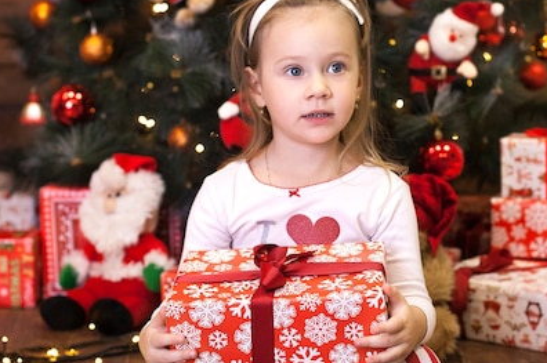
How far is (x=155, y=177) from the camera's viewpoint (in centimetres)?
263

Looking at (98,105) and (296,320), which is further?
(98,105)

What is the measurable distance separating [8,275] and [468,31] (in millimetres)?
1245

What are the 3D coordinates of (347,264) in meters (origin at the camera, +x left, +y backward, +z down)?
(-0.11, -1.60, 0.12)

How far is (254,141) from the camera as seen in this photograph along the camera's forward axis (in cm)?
191

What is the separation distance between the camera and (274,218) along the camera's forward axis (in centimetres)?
179

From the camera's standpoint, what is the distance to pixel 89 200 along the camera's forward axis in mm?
2652

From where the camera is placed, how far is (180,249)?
2.77m

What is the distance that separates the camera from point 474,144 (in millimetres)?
2819

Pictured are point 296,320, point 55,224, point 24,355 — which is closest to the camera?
point 296,320

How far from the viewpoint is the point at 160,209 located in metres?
2.75

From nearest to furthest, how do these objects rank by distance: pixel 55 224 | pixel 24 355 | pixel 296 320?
pixel 296 320 → pixel 24 355 → pixel 55 224

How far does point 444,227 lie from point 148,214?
0.72 metres

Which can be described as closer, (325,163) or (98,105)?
(325,163)

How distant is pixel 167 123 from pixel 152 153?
0.08 meters

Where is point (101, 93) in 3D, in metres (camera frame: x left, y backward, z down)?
(0.44, -2.87, -0.22)

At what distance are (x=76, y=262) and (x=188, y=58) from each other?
56cm

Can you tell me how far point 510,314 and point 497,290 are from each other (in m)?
0.06

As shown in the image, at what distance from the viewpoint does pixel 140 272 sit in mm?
2615

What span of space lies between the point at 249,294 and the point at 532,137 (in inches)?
48.5

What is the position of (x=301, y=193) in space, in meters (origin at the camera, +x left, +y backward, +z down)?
(-0.05, -1.79, 0.02)

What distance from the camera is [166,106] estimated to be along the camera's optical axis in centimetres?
271

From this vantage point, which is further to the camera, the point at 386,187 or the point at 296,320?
the point at 386,187
